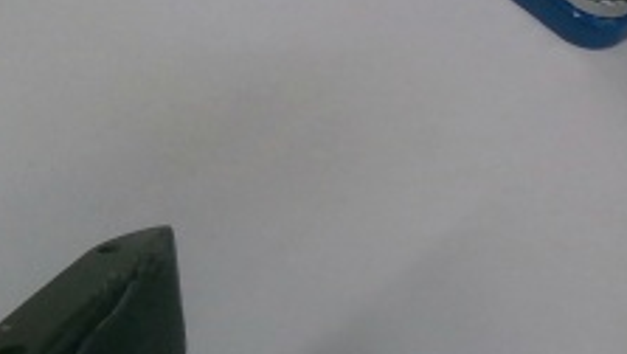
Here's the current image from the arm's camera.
The surface at x=276, y=164 sits 17.7 cm from the camera.
As the crow flies, the surface at x=57, y=192 to the surface at x=153, y=105 is 3.8 cm.
Comparing the surface at x=468, y=130 with the surface at x=465, y=316, the object at greater depth is the surface at x=468, y=130.
distance from the surface at x=276, y=164 to the surface at x=462, y=206 is roughly 5.4 cm
The distance between the lens and the surface at x=153, y=217 is 16.6 cm.
The surface at x=462, y=206 appears at a camera distance of 16.9 cm.
The range from the camera to the surface at x=57, y=192 is 17.0 cm.
